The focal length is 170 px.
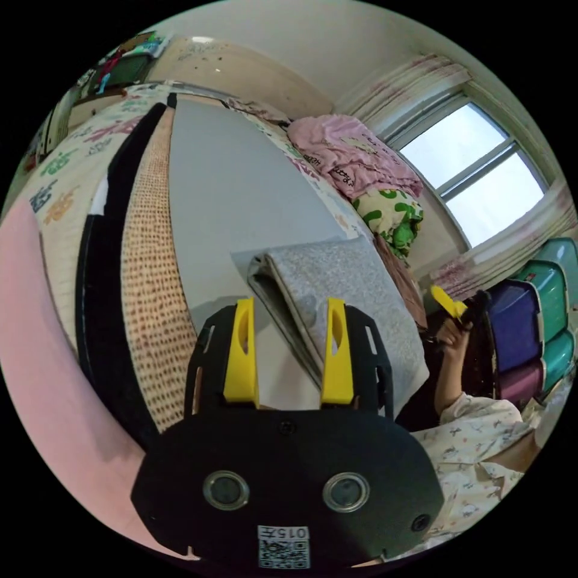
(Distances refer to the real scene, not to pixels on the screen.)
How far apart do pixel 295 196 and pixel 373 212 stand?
70.7 cm

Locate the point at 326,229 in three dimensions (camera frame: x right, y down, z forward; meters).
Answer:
(0.093, -0.174, 0.424)

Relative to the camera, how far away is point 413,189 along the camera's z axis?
3.165 feet

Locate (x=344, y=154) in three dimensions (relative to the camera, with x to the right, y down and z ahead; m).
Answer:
(0.335, -0.872, 0.807)

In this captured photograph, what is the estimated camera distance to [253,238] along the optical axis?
0.809ft

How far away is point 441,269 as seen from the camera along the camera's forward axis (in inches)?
42.33

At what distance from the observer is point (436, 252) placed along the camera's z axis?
47.32 inches

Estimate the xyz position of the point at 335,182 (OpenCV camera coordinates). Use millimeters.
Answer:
(270, -675, 871)

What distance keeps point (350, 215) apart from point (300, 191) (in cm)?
39.0

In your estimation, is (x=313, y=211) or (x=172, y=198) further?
(x=313, y=211)

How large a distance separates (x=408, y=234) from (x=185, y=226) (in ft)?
4.755

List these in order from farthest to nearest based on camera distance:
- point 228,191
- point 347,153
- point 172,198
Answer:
point 347,153 → point 228,191 → point 172,198

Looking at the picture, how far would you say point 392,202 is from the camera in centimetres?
84.7

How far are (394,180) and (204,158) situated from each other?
1.207m

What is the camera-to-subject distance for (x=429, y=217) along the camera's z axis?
118.5cm

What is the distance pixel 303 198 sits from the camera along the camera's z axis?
0.438 metres

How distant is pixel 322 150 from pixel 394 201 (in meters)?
0.552

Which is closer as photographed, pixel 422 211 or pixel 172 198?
pixel 172 198

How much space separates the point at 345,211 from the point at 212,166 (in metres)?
0.652

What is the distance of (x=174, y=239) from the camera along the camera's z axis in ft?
0.536

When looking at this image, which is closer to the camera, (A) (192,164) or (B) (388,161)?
(A) (192,164)

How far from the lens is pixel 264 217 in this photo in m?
0.287

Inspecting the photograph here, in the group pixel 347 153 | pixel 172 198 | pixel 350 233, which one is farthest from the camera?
pixel 347 153
